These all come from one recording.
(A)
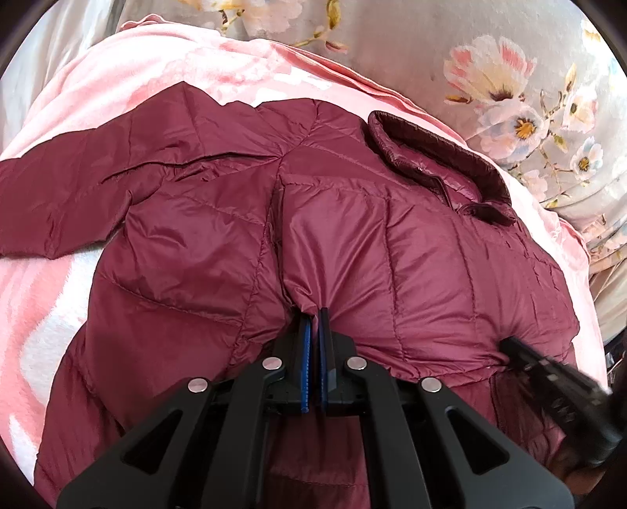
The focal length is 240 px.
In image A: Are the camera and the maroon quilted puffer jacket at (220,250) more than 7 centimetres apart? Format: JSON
{"answer": true}
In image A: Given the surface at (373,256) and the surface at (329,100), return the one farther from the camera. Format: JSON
{"answer": "surface at (329,100)"}
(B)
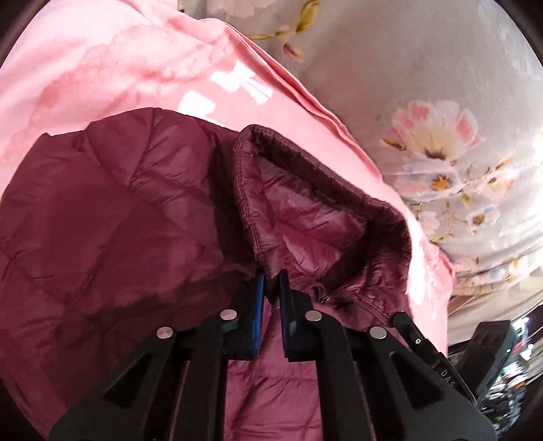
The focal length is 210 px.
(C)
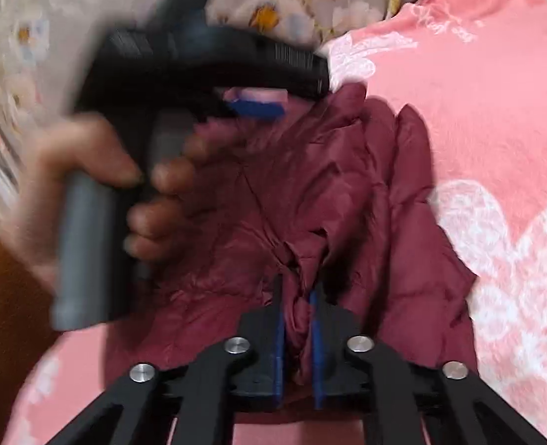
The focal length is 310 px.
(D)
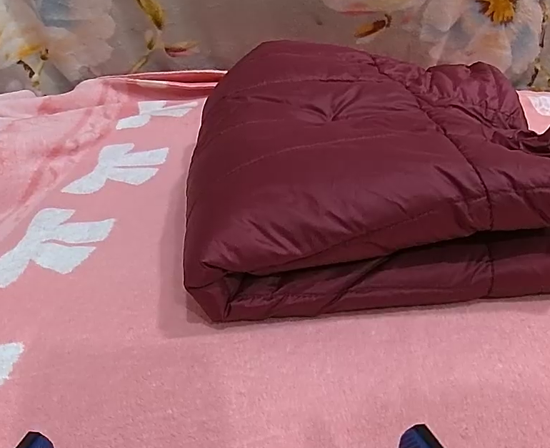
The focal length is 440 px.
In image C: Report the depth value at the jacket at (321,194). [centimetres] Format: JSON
{"answer_cm": 15.6}
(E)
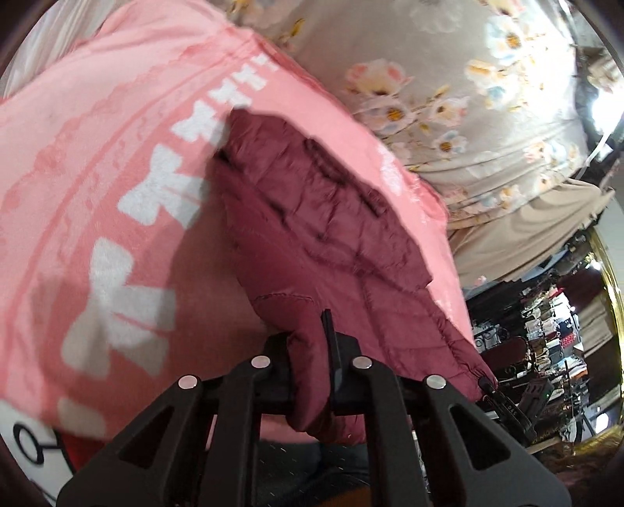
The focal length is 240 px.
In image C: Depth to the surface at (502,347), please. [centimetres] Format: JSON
{"answer_cm": 13.0}
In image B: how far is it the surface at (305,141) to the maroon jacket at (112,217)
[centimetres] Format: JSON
{"answer_cm": 28.5}
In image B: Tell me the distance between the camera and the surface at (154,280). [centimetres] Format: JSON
{"answer_cm": 10.6}
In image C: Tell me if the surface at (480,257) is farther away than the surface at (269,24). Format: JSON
{"answer": false}
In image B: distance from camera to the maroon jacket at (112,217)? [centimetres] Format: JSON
{"answer_cm": 9.7}
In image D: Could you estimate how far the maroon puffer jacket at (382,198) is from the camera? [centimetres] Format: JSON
{"answer_cm": 19.9}
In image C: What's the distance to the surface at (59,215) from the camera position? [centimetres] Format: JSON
{"answer_cm": 11.9}
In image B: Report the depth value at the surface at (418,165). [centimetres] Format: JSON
{"answer_cm": 37.2}
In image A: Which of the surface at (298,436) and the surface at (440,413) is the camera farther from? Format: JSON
{"answer": "surface at (298,436)"}
